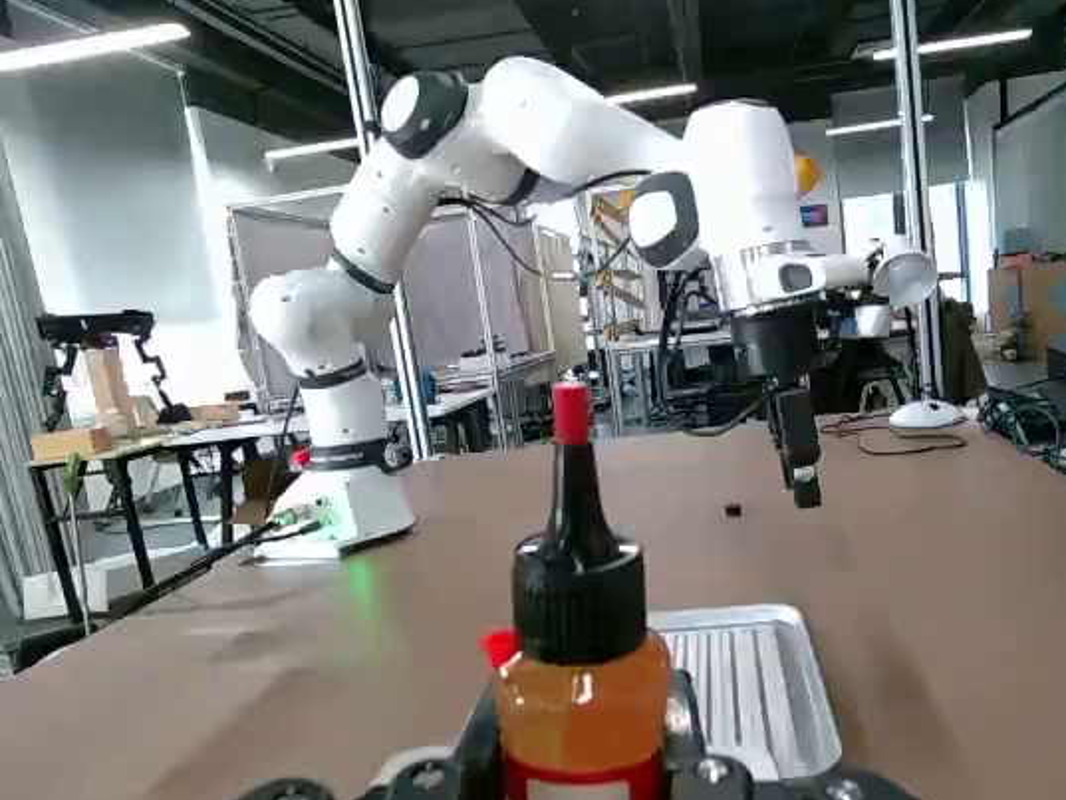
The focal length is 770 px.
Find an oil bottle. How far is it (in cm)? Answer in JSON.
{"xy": [580, 697], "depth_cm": 11.4}
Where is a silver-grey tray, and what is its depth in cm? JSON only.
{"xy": [747, 656], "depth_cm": 63.3}
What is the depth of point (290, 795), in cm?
10.8
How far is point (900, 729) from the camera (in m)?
0.512
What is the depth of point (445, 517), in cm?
122.0
